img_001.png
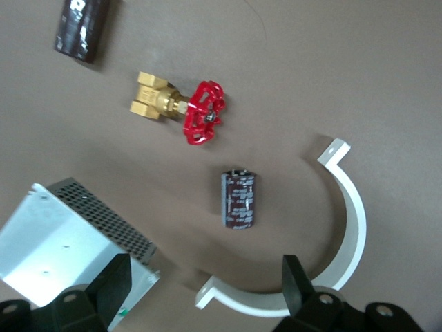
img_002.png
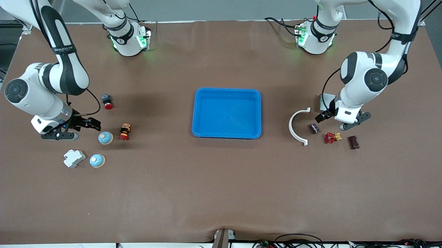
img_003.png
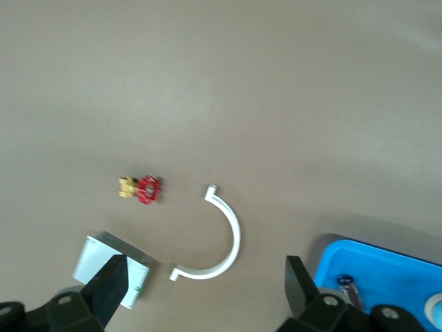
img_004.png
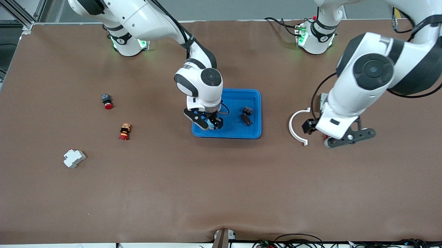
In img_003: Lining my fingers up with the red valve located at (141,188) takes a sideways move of 132mm to the left.
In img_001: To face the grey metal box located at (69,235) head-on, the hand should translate 120mm to the left and 0mm up.
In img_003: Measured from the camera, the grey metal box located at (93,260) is 509mm away.
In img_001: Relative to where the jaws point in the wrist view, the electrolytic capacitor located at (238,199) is 30mm up.
